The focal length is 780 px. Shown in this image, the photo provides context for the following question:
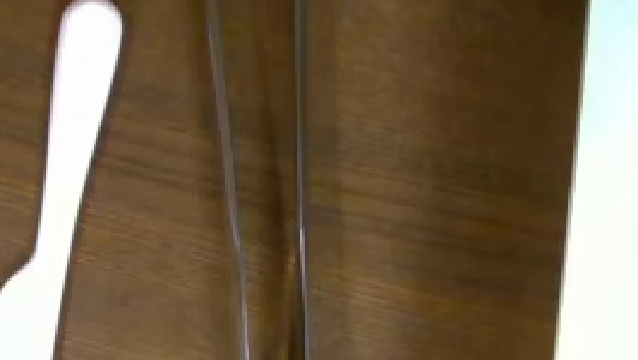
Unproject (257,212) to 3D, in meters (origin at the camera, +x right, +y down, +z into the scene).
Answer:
(-0.022, 0.011, 0.274)

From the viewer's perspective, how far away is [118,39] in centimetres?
26.8

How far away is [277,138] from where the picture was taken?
0.275 meters

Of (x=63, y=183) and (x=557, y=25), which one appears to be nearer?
(x=63, y=183)

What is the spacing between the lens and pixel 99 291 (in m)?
0.267

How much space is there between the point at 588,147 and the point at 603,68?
2.3 cm

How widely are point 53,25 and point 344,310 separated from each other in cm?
14.4

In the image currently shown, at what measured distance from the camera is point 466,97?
282 mm

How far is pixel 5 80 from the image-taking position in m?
0.266

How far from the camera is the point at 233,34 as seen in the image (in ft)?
0.903

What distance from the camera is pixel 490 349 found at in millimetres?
280

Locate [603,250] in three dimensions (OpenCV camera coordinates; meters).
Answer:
(0.078, 0.020, 0.234)

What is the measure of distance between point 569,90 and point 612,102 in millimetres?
50

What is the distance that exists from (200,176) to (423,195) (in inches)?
3.06

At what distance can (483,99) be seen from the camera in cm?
28.3

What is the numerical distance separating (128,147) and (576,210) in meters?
0.145

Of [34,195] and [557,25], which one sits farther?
[557,25]

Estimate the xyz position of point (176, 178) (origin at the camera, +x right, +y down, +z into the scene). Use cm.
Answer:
(-5.1, 0.0, 27.1)

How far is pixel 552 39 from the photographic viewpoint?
28.6cm

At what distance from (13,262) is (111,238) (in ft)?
0.120
